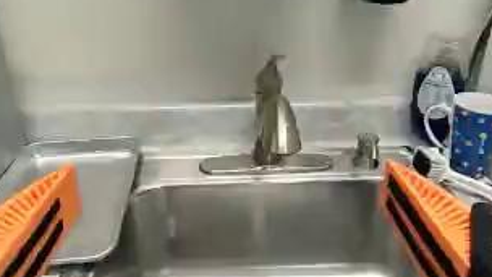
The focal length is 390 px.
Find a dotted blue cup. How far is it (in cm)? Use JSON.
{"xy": [479, 115], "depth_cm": 65.2}
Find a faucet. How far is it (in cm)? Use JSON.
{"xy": [279, 140], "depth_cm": 50.5}
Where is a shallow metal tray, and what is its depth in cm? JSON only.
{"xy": [106, 161], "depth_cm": 77.6}
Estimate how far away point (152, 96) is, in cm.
80.7
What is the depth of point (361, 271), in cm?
74.0
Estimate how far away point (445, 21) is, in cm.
77.3
